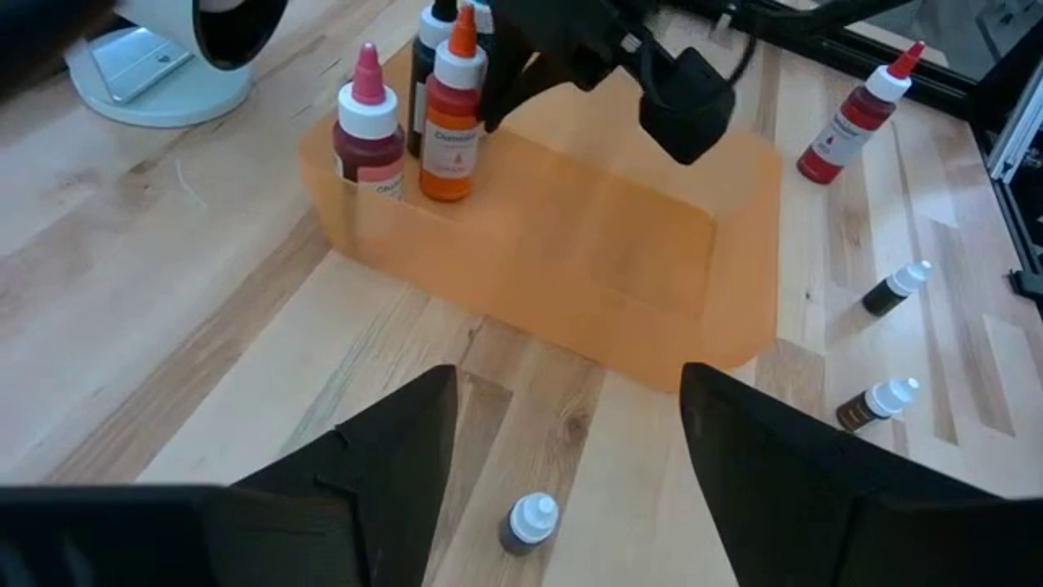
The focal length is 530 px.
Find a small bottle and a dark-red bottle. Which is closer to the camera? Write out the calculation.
Small bottle: pixel (530, 522), depth ≈ 20.8 cm
Dark-red bottle: pixel (367, 134), depth ≈ 24.7 cm
Depths: 20.8 < 24.7
Closer: small bottle
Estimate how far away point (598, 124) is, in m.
0.388
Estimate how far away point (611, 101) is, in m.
0.374
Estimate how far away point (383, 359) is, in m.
0.276
